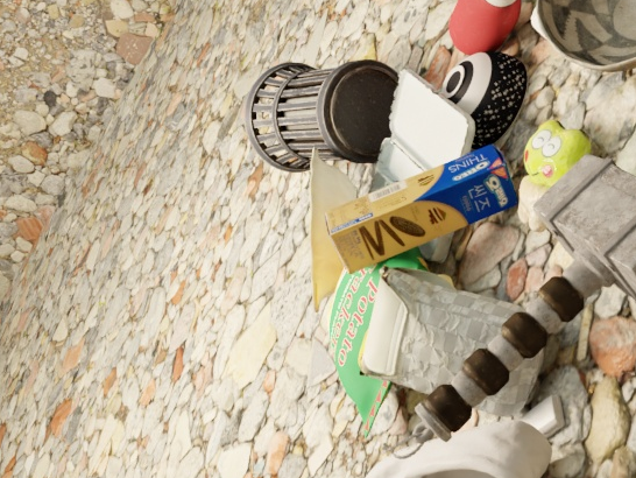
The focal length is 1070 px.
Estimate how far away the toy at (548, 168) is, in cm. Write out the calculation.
Edges: (581, 130), (522, 220)
Actual span ≈ 11.1 cm
Span in the image = √((581 - 522)² + (220 - 130)²) = 108 px
Depth = focal length × actual span / span in the image = 1070 × 11.1 / 108 = 110.0 cm
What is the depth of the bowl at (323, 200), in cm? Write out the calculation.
Edges: (318, 153), (318, 309)
Actual span ≈ 20.3 cm
Span in the image = 309 - 153 = 156 px
Depth = focal length × actual span / span in the image = 1070 × 20.3 / 156 = 139.2 cm
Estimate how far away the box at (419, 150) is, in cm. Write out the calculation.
Edges: (455, 104), (422, 257)
Actual span ≈ 18.9 cm
Span in the image = √((455 - 422)² + (257 - 104)²) = 157 px
Depth = focal length × actual span / span in the image = 1070 × 18.9 / 157 = 128.8 cm
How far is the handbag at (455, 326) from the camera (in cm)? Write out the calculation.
Edges: (371, 316), (541, 370)
Actual span ≈ 17.4 cm
Span in the image = √((541 - 371)² + (370 - 316)²) = 178 px
Depth = focal length × actual span / span in the image = 1070 × 17.4 / 178 = 104.6 cm
